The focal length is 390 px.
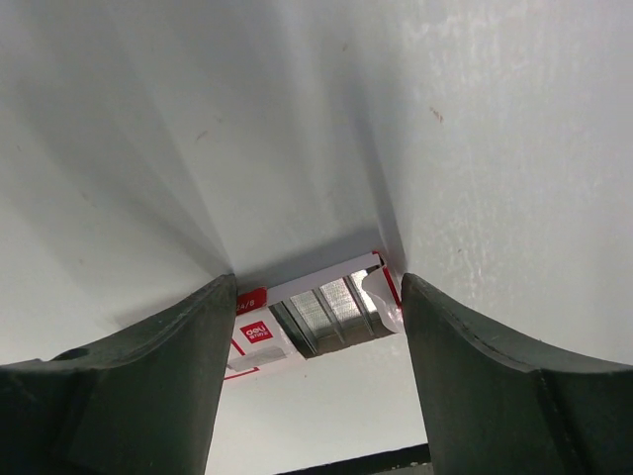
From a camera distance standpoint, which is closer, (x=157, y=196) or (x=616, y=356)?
(x=157, y=196)

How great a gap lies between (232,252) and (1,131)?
0.247 feet

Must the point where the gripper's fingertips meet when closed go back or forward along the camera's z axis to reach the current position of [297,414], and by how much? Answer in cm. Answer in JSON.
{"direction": "forward", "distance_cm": 6.0}

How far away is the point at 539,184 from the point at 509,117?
29mm

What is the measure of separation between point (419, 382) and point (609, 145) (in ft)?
0.316

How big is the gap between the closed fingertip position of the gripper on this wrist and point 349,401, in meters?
0.089

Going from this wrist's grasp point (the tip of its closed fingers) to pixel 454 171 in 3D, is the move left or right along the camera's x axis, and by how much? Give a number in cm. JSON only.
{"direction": "right", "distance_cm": 4.4}

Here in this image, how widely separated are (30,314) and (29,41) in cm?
10.7

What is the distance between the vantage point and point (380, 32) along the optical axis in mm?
98

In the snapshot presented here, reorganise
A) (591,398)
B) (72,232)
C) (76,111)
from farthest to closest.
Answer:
(72,232) > (76,111) > (591,398)

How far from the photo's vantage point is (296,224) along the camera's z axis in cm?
13.3

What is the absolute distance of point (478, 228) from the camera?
0.138 m

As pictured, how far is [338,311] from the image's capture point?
5.95 inches

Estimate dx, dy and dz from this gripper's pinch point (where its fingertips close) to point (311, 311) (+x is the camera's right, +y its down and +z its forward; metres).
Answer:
(-0.003, 0.011, 0.001)

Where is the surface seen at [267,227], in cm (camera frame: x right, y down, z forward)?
(-1.8, -0.5, 13.3)

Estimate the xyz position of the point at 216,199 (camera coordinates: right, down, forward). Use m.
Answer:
(-0.034, -0.013, 0.125)

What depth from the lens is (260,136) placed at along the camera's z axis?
11.3 centimetres

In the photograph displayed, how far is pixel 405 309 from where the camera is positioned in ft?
0.473

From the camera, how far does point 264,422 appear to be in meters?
0.212

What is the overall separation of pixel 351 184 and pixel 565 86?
0.067 m

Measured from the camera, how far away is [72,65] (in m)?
0.099

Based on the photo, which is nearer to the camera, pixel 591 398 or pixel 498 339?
pixel 591 398

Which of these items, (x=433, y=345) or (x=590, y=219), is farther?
(x=590, y=219)

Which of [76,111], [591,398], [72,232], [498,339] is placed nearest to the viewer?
[591,398]

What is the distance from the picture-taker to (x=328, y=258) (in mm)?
143

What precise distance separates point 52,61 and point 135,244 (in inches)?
2.36

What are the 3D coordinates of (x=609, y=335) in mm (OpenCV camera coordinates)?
(137, 45, 181)
